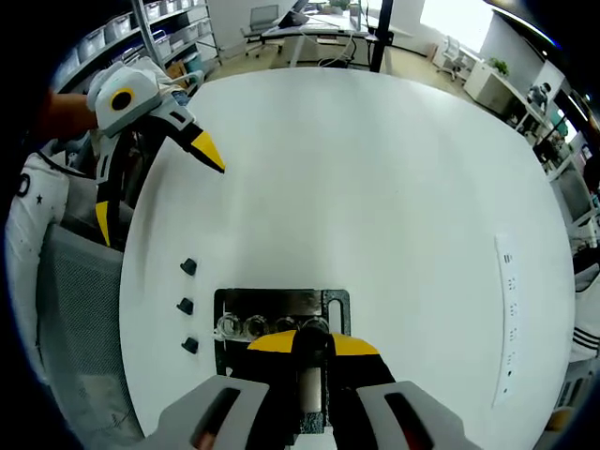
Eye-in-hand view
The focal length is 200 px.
Straight-line distance, point (426, 129) to point (438, 187)? [cm] 13.9
what depth is point (438, 187) at
[cm] 23.9
How far do you reckon point (373, 300) is from point (268, 341)? [cm] 13.5
camera to point (426, 129) distance pls
[cm] 28.3
Estimate how far from the lens point (393, 189) is. [cm] 23.5
What distance is point (427, 377) from the camera at? [cm] 15.7
